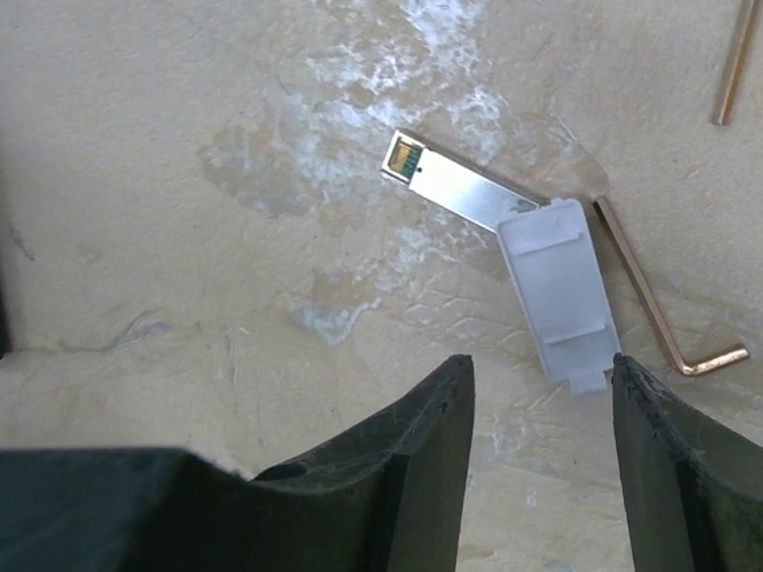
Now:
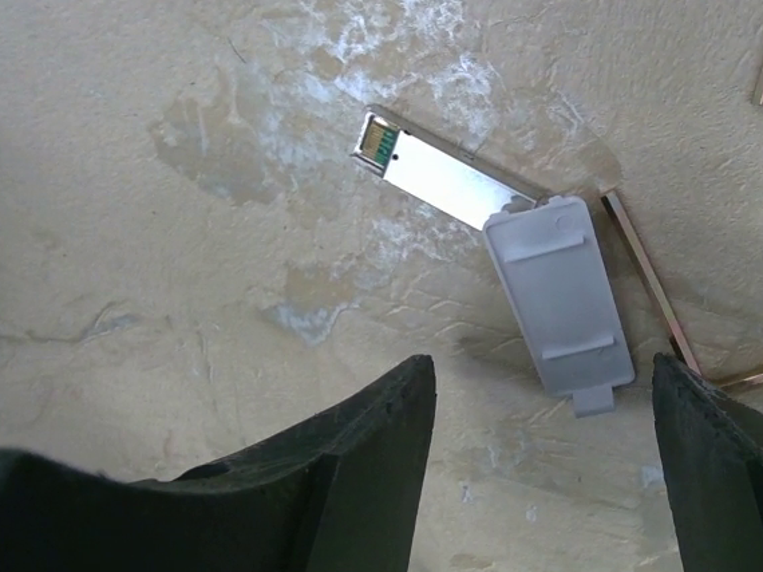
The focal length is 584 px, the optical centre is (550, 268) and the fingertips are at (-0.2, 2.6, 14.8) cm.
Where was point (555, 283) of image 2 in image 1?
[556, 274]
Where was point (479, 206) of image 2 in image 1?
[490, 212]
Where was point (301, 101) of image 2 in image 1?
[337, 126]
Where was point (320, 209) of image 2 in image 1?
[348, 219]
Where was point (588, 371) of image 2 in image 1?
[583, 356]
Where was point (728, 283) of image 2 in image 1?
[700, 274]
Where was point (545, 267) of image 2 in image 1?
[548, 259]
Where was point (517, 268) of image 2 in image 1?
[523, 261]
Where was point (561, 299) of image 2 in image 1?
[561, 288]
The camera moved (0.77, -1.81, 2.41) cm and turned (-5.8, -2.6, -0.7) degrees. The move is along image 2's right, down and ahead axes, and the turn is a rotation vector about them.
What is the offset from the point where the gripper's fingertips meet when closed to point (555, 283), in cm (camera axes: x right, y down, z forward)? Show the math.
In image 1: (556, 274)
Lens distortion: small
Without the rotation = (556, 274) rotated by (5.8, 2.6, 0.7) degrees = (583, 215)
Disparity in y = 215 - 283 = -68 px
Pixels from centre = 215 - 268 = -53 px
Depth = (focal length * move down - pixels from centre * move ahead) / disparity = (584 * (-1.81) - (-53) * 2.41) / (-68) = (-1057.04 - (-127.73)) / (-68) = -929.31 / (-68) = 13.7 cm
Right of the camera = (x - centre x) * depth / focal length = (555 - 550) * 13.7 / 584 = 0.1 cm
Down from the camera = (y - centre y) * depth / focal length = (283 - 268) * 13.7 / 584 = 0.4 cm
From the fingertips = (right, down, depth) - fingertips = (0.1, 0.4, 13.7) - (-0.2, 2.6, 14.8) = (0.3, -2.2, -1.1) cm
Is that point where the fingertips would close? no
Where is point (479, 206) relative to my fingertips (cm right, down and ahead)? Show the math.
In image 1: (490, 212)
Lens distortion: small
Without the rotation = (490, 212) rotated by (5.8, 2.6, 0.7) degrees = (517, 151)
Disparity in y = 151 - 206 = -55 px
Pixels from centre = 151 - 268 = -117 px
Depth = (focal length * move down - pixels from centre * move ahead) / disparity = (584 * (-1.81) - (-117) * 2.41) / (-55) = (-1057.04 - (-281.97)) / (-55) = -775.07 / (-55) = 14.1 cm
Right of the camera = (x - centre x) * depth / focal length = (479 - 550) * 14.1 / 584 = -1.7 cm
Down from the camera = (y - centre y) * depth / focal length = (206 - 268) * 14.1 / 584 = -1.5 cm
From the fingertips = (right, down, depth) - fingertips = (-1.7, -1.5, 14.1) - (-0.2, 2.6, 14.8) = (-1.5, -4.1, -0.7) cm
Is that point where the fingertips would close? no
